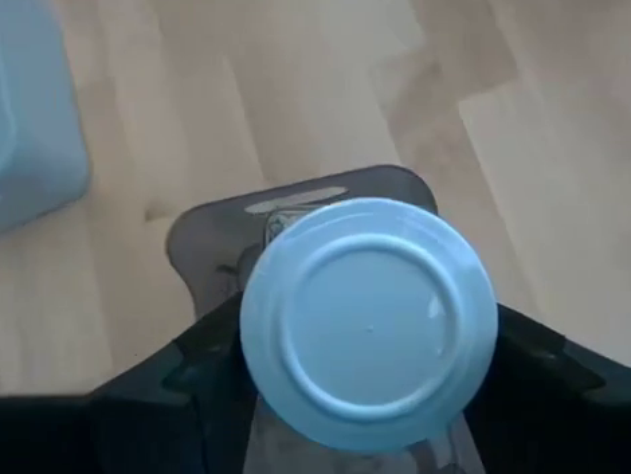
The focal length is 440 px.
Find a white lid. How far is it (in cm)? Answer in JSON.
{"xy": [369, 306], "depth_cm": 7.7}
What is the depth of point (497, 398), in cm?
7.8
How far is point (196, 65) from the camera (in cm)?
34.0
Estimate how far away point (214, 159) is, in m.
0.33
